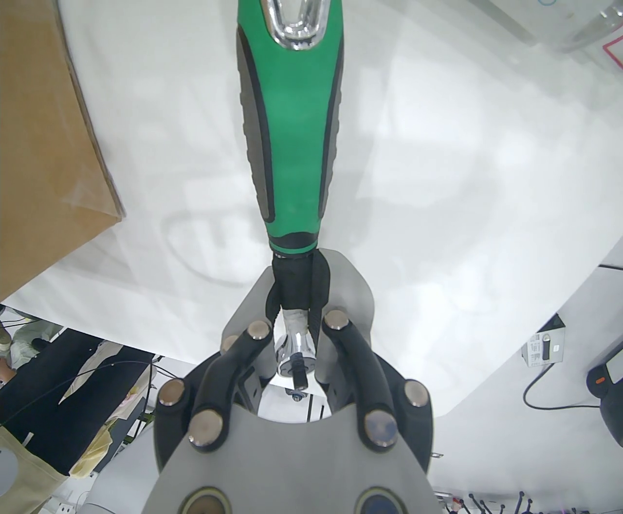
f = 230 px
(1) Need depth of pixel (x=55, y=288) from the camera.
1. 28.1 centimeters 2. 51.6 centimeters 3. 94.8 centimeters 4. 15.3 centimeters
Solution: 1
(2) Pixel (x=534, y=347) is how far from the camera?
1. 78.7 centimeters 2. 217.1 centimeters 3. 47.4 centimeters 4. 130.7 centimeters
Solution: 1
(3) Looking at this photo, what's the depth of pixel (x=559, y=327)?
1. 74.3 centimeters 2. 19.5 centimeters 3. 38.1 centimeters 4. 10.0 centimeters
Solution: 1
